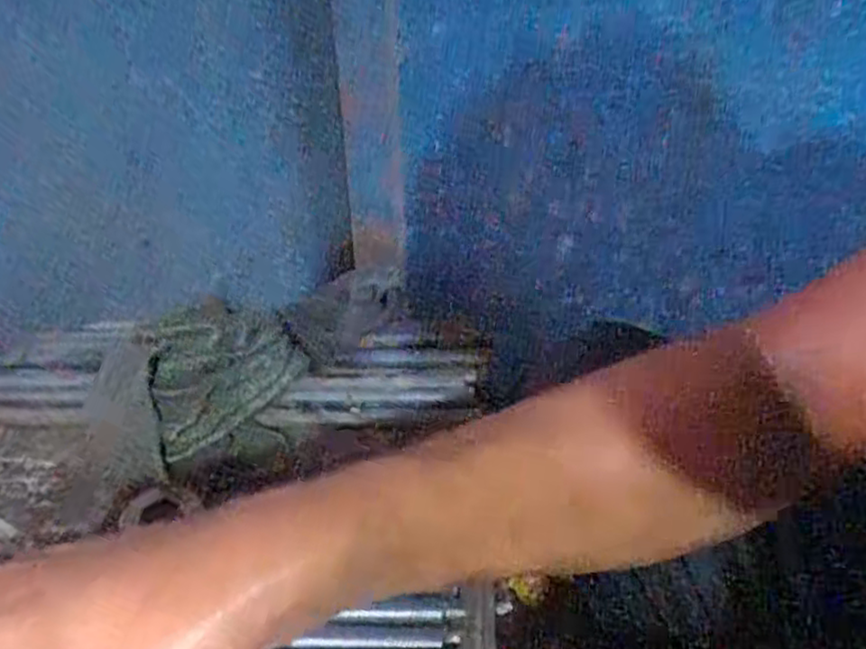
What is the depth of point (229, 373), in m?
0.387
